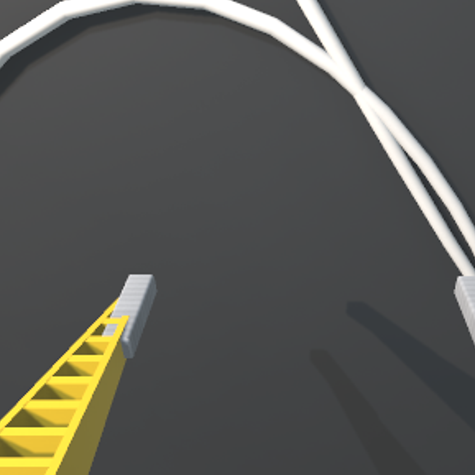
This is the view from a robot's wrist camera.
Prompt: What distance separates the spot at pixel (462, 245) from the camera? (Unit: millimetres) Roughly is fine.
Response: 213 mm

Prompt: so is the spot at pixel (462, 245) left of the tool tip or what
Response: no

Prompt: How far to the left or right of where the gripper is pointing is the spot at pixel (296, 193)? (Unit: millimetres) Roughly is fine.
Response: 3 mm left

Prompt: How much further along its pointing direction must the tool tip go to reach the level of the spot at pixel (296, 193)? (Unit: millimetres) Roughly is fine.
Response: 58 mm

